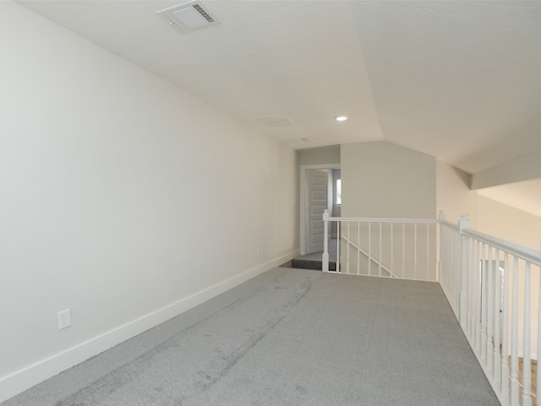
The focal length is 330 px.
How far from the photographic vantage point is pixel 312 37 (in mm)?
2193

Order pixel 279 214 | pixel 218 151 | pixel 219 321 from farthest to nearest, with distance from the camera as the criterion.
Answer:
pixel 279 214, pixel 218 151, pixel 219 321

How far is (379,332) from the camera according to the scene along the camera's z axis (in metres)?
2.68

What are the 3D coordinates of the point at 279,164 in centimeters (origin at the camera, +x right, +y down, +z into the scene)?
(14, -67, 565)

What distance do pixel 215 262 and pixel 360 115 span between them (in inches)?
98.3

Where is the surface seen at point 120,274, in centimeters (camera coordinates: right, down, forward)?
(-115, 55, 243)

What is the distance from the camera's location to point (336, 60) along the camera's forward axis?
254cm

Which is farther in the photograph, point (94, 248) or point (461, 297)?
point (461, 297)

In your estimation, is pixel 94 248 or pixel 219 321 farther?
pixel 219 321

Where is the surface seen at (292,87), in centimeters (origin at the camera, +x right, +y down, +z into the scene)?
(20, -109, 310)

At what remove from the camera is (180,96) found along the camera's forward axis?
3092mm

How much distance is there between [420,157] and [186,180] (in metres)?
4.04

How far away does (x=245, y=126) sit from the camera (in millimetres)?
4424

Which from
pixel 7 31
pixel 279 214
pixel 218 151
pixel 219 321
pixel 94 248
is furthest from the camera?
pixel 279 214

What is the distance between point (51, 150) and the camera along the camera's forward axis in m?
1.94

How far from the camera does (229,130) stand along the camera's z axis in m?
4.02

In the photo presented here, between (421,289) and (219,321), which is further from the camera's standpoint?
(421,289)

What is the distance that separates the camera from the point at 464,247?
2.73 m

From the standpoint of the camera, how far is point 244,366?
81.6 inches

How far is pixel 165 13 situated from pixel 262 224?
3450mm

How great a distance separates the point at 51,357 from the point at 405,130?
14.5ft

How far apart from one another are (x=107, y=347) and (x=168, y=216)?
1163 mm

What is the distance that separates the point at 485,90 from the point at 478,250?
3.71ft
